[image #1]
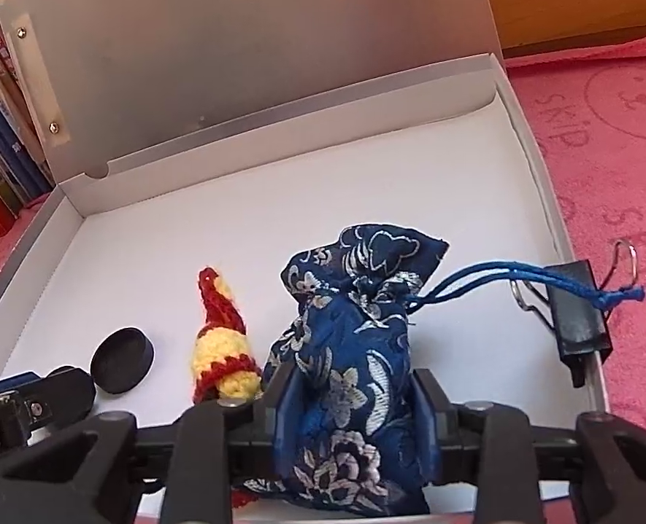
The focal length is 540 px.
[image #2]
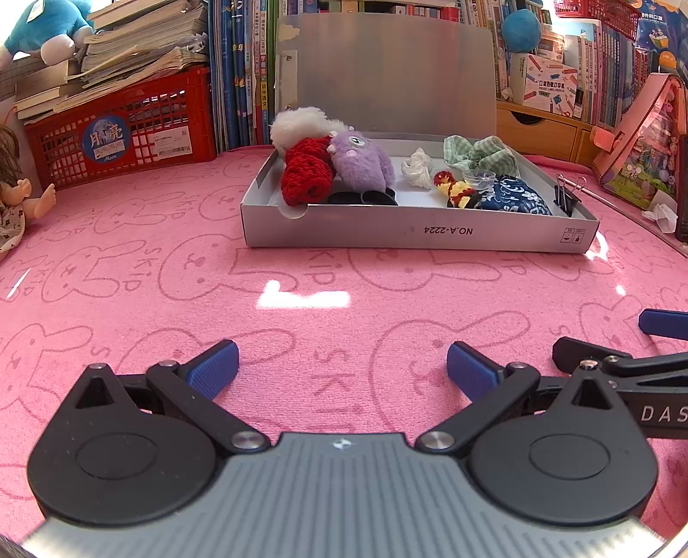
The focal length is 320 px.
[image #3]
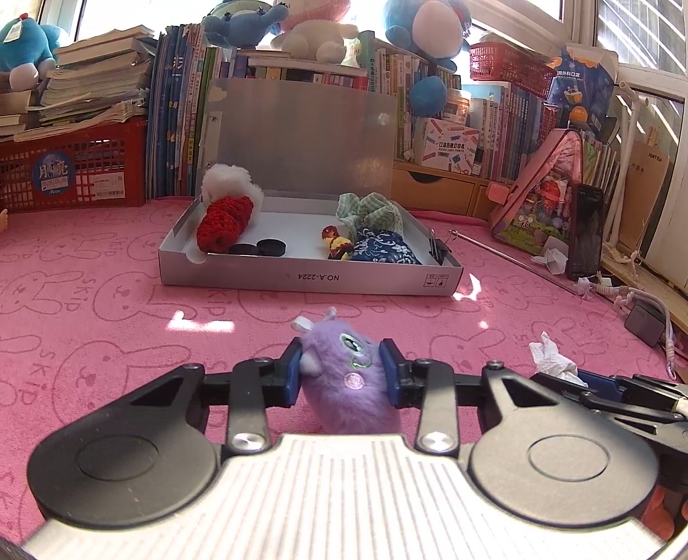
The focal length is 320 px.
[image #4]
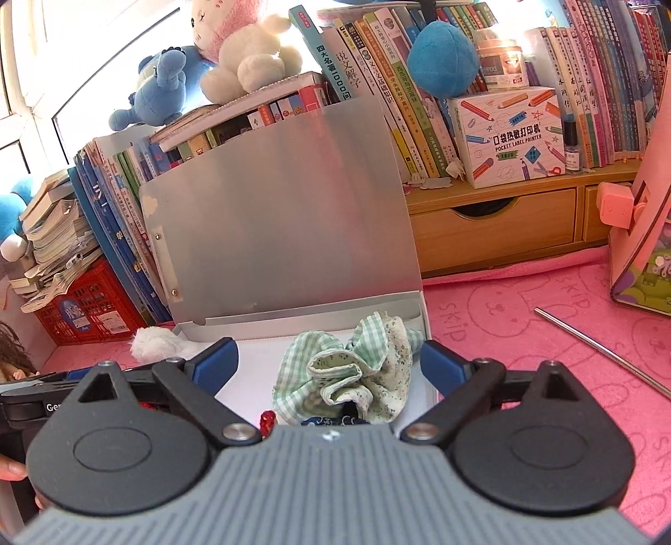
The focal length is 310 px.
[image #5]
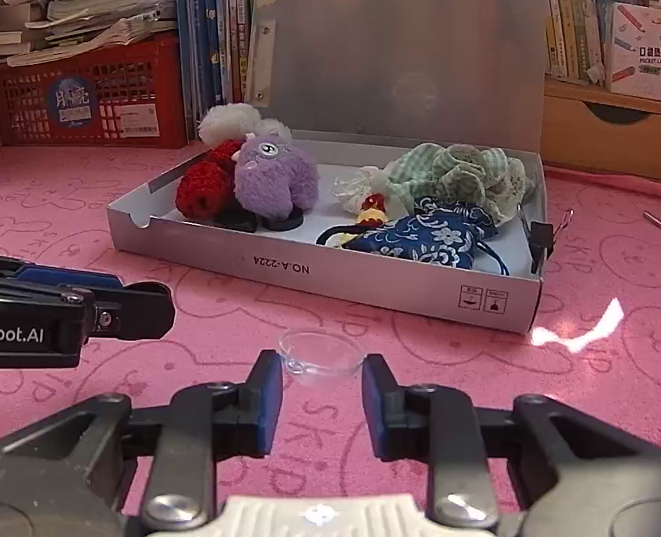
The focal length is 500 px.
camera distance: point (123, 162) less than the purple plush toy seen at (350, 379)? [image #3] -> Nope
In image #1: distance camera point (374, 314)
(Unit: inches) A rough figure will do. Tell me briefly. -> Roughly 6 in from the viewpoint.
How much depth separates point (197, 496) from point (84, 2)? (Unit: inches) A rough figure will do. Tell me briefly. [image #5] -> Around 18 in deeper.
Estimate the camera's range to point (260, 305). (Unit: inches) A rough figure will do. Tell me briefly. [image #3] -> It's about 11 in away.
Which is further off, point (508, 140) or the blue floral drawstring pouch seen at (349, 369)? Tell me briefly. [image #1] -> The farther one is point (508, 140).
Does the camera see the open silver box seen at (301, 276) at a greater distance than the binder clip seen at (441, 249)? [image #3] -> Nope
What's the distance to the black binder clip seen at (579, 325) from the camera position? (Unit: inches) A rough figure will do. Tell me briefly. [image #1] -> 5 in.
